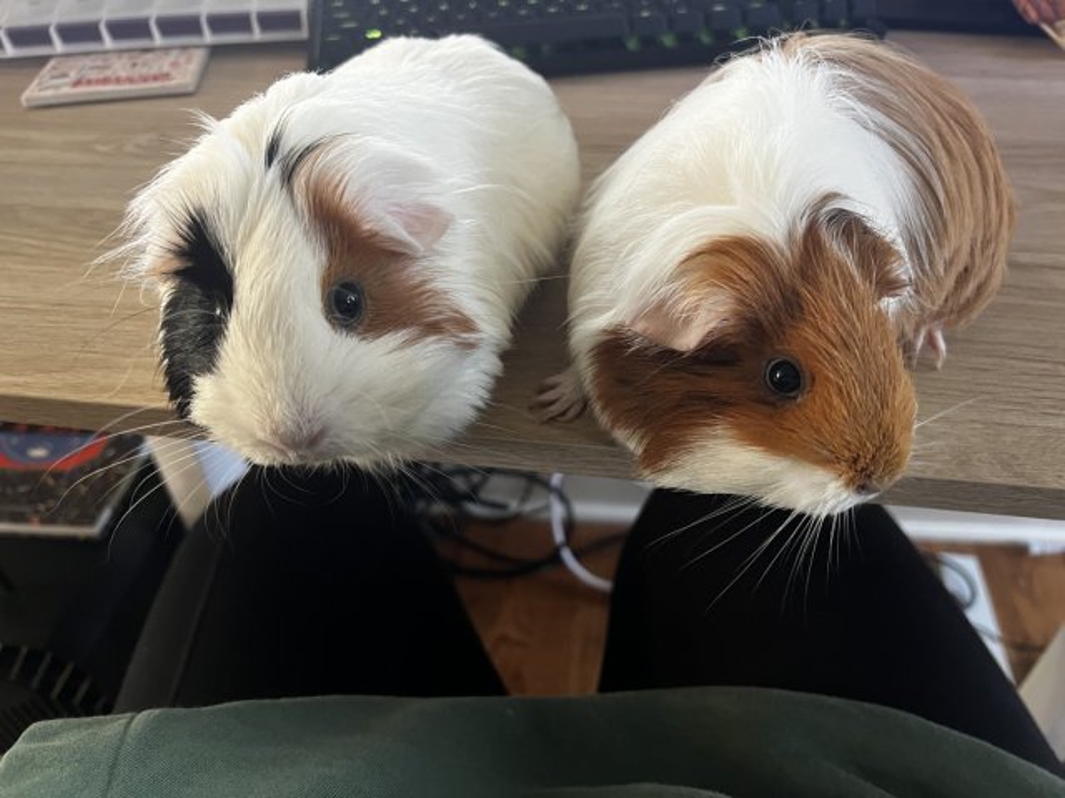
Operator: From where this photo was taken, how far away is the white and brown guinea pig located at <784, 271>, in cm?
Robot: About 44.7 centimetres.
